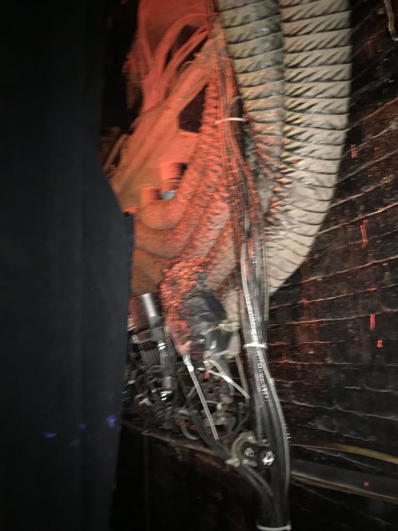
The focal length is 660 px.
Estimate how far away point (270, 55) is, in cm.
143.0
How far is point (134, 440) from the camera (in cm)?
181.4
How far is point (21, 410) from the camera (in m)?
1.894
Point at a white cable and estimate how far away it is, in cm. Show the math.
Position in the image: (200, 395)
Edges: (184, 356), (217, 439)
Size in the image = √((217 − 184)² + (439 − 356)²) = 89 px
Real size ≈ 22.0 cm
Distance from the camera = focal length × real size / size in the image = 660 × 22.0 / 89 = 163.1 cm
